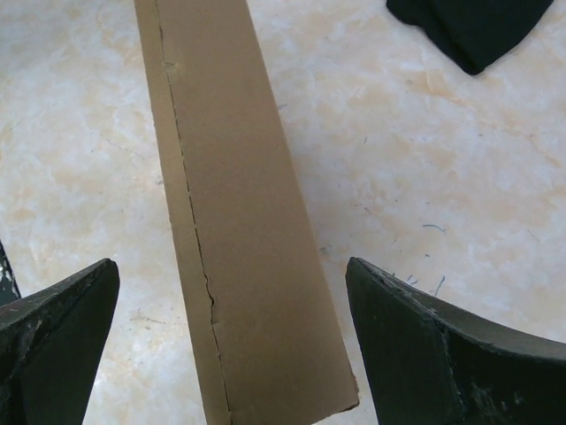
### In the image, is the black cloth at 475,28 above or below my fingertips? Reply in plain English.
The black cloth at 475,28 appears above the fingertips in the image.

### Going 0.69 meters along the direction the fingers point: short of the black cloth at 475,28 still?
No.

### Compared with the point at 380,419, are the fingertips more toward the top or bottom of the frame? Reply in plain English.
The fingertips are nearer the top of the frame than the point at 380,419.

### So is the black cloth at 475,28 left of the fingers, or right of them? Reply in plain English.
The side of the gripper that the black cloth at 475,28 is on is the right.

